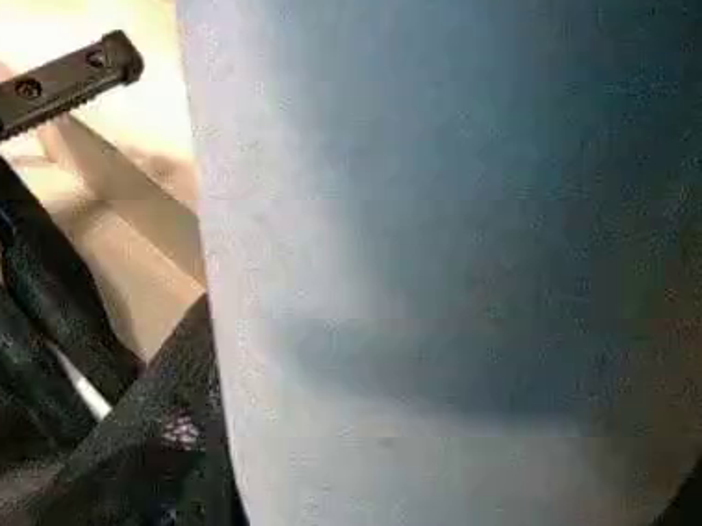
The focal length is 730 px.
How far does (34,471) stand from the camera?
0.679 ft

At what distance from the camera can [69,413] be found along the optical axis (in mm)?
204

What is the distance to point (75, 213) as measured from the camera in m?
0.31

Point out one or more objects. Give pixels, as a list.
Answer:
- leg [465,241]

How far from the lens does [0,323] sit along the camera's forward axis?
200 mm

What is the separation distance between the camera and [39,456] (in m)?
0.21

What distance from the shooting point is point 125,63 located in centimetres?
22.2
